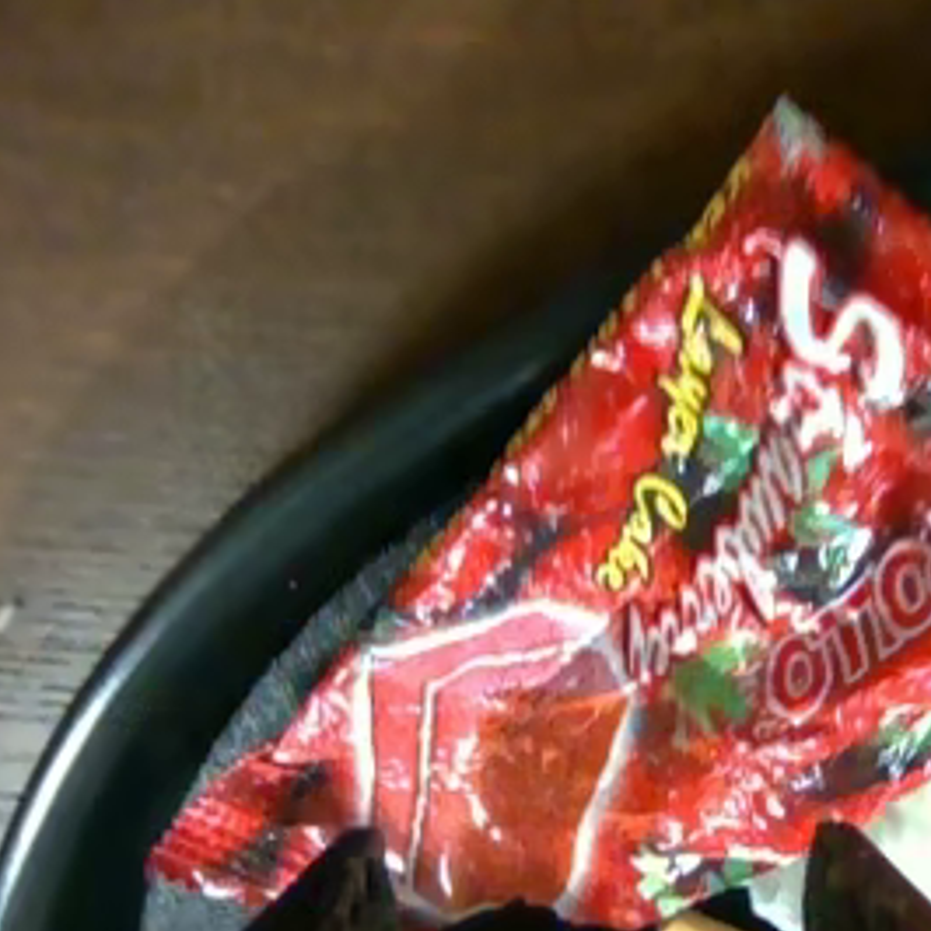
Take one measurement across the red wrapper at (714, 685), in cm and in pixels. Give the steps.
Actual span ≈ 5.5 cm
Edge pixels: (484, 490), (869, 816)
Apparent span = √((869 - 484)² + (816 - 490)²) = 504 px
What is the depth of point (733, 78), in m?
0.130
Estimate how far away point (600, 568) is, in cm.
12.4
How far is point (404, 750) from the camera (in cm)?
14.2
